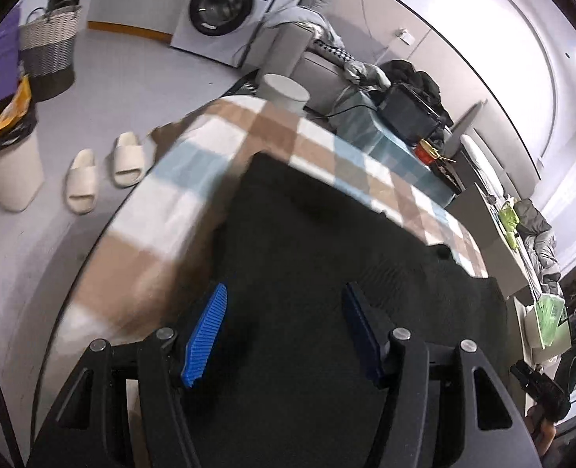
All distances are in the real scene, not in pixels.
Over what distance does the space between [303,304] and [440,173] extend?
122.3 cm

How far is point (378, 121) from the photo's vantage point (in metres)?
1.07

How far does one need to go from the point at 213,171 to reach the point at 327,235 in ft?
0.44

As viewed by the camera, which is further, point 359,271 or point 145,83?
point 145,83

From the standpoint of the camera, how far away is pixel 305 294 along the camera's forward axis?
19.3 centimetres

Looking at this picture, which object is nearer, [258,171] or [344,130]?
[258,171]

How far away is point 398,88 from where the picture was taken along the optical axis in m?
0.97

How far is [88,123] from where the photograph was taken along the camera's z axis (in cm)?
74.6

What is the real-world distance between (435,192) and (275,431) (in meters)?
1.38

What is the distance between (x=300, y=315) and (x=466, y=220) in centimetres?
109.8

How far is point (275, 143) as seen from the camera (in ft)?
1.04

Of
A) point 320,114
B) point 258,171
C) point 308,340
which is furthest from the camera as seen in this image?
point 320,114

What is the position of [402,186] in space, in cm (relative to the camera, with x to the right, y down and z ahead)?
(23.7, -9.7, 45.5)

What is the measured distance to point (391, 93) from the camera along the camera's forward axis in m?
1.02

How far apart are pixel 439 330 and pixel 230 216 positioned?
0.895 ft

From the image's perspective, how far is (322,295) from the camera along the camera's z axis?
0.650ft

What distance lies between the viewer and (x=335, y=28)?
5.355ft

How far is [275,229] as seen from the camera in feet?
0.71

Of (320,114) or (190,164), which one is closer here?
(190,164)

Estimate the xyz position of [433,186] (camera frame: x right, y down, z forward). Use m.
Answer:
(0.797, -0.252, 1.131)

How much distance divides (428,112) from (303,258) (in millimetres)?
1161

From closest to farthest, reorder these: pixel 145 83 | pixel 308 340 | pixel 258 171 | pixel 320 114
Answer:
1. pixel 308 340
2. pixel 258 171
3. pixel 145 83
4. pixel 320 114

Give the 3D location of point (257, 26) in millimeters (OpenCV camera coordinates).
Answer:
(-218, -1539, 1296)
